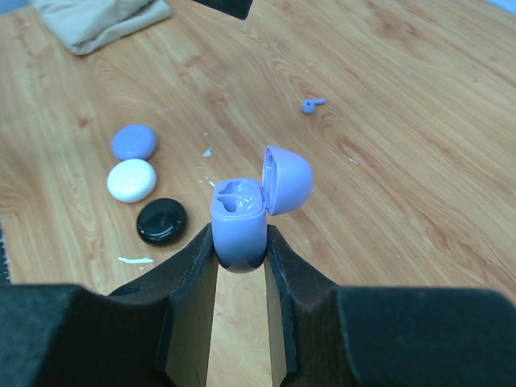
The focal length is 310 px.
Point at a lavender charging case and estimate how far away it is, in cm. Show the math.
Location: (243, 201)
Edges: (217, 254), (290, 151)
Size in pixels = sqrt((290 - 217)**2 + (254 - 151)**2) = 126 px
Physical size ~ 4.6 cm
Distance = focal length * physical size / size in pixels = 310 * 4.6 / 126 = 11.3 cm
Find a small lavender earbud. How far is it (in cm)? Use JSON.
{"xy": [309, 105], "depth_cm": 37.4}
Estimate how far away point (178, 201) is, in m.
0.33
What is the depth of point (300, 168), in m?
0.11
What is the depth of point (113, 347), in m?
0.04
